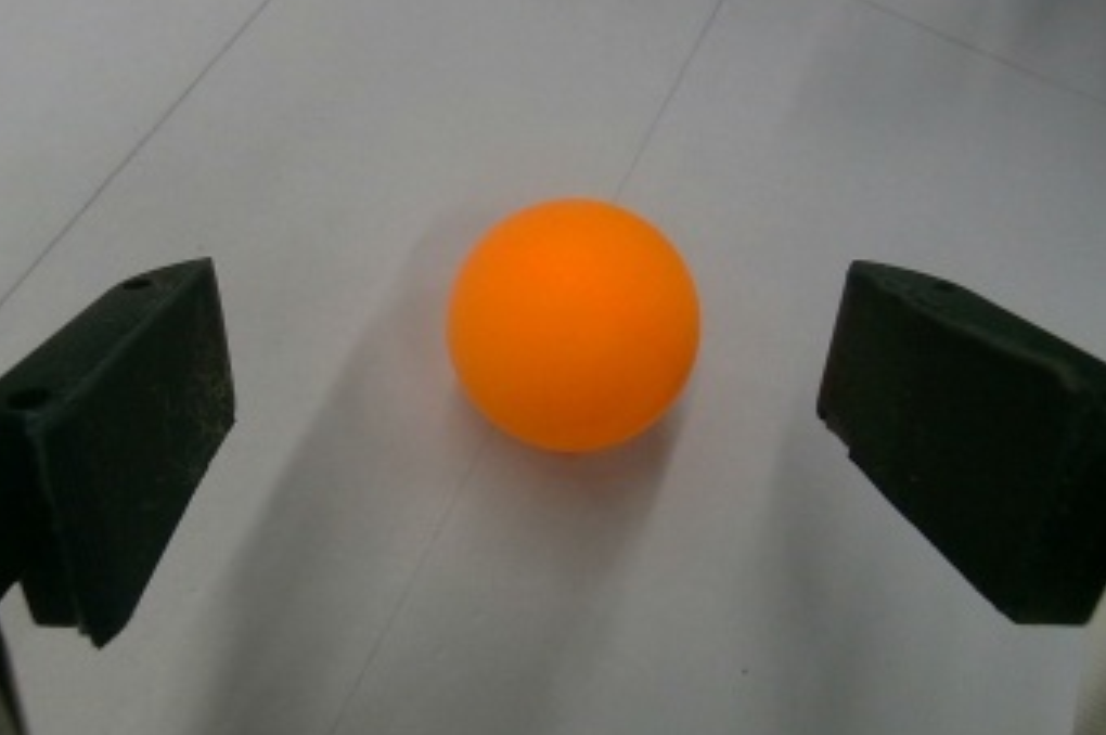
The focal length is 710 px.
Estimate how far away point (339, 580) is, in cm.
11.8
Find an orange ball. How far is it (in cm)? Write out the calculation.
Pixel: (574, 317)
Edge pixels: (574, 200), (574, 450)
Apparent size = 450 - 200 = 250 px
Real size ~ 3.8 cm
Distance = focal length * real size / apparent size = 710 * 3.8 / 250 = 10.8 cm
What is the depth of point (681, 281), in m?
0.105
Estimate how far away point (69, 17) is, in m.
0.156
